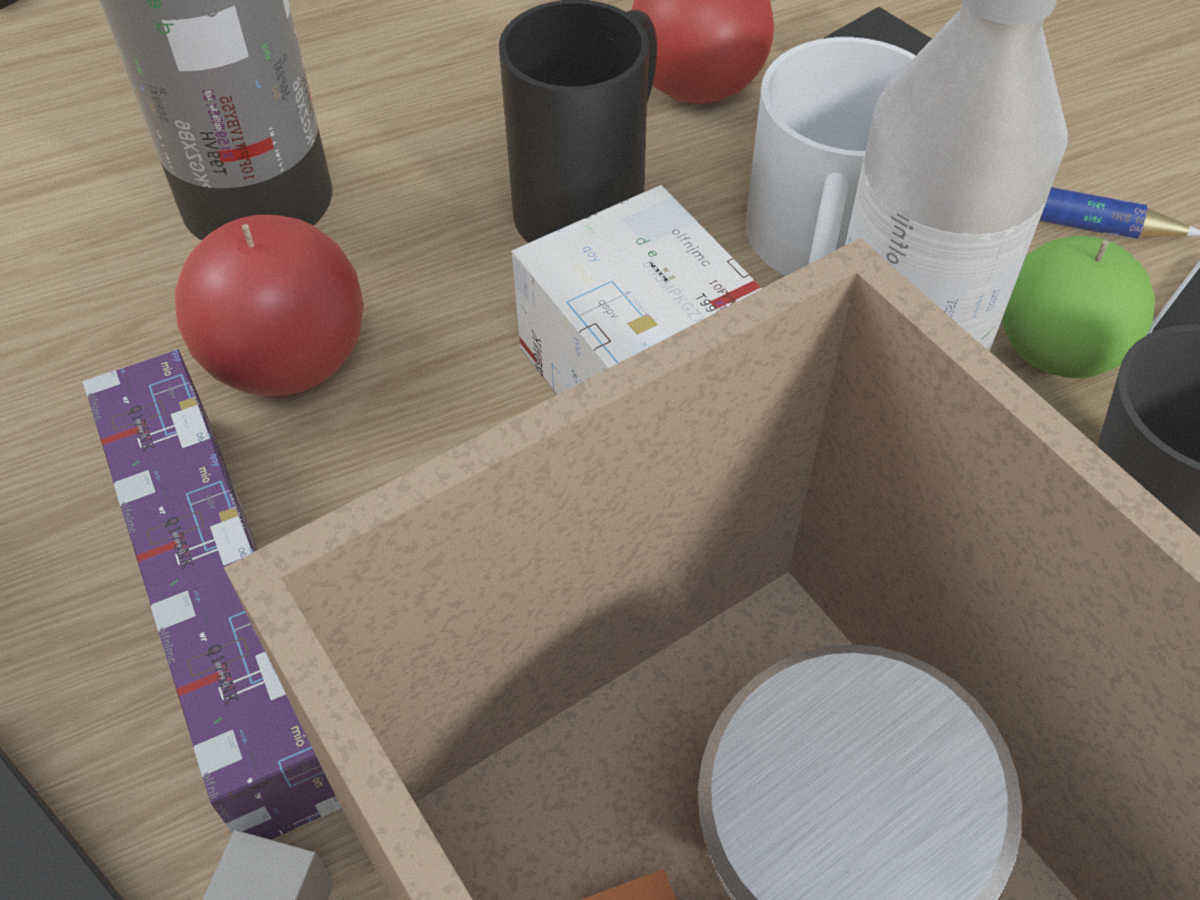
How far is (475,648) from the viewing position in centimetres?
37.7

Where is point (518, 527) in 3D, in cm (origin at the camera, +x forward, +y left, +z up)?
(34.2, 2.3, -2.1)

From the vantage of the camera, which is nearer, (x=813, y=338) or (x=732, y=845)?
(x=732, y=845)

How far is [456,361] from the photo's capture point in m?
0.56

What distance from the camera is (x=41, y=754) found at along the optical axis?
0.45m

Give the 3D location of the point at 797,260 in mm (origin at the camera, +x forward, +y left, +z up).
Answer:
(574, -92, 88)

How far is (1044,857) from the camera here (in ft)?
1.37

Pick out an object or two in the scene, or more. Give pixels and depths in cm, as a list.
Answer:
- mug (578,127): 53.0 cm

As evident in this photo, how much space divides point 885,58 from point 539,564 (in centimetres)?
32.9

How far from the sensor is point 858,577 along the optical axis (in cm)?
43.8

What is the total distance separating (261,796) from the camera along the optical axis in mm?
400

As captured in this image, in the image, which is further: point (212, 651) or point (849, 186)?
point (849, 186)

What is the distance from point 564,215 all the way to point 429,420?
4.63 inches

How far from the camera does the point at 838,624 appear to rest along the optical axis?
470 millimetres

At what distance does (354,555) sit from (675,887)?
0.605 feet

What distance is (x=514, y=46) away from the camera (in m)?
0.55

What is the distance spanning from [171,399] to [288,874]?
19.4cm

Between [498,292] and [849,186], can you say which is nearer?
[849,186]
